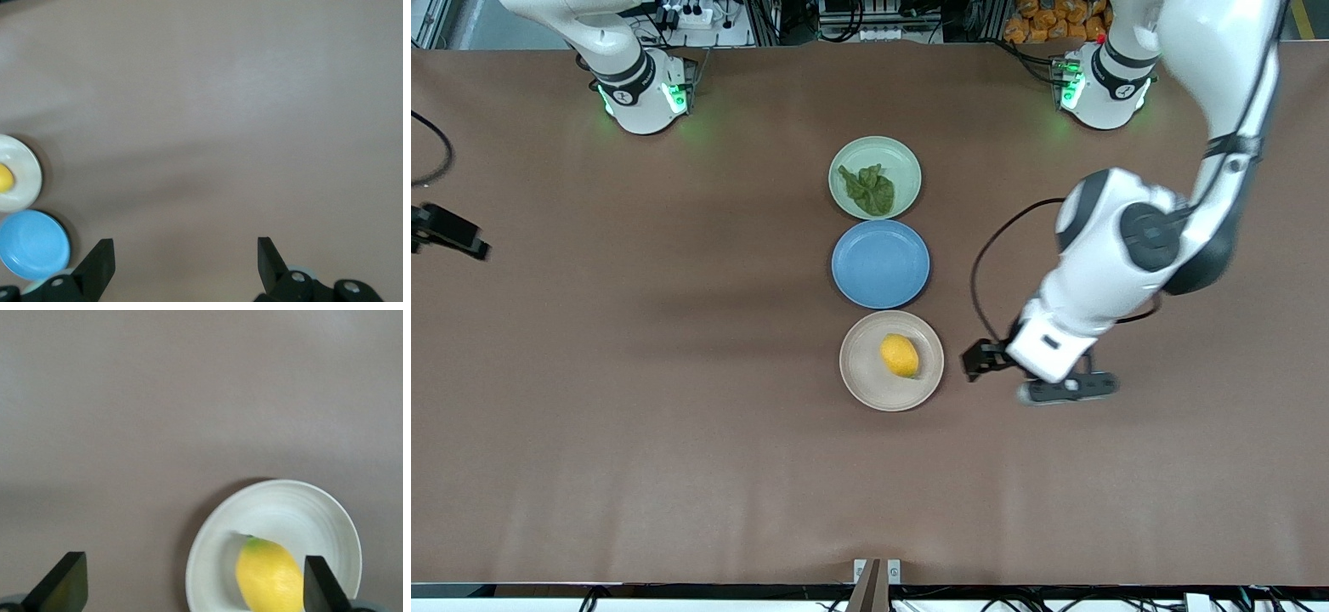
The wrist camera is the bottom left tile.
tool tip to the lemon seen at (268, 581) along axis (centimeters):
17.0
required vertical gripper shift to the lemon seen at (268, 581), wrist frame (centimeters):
9.1 down
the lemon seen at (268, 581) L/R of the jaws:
right
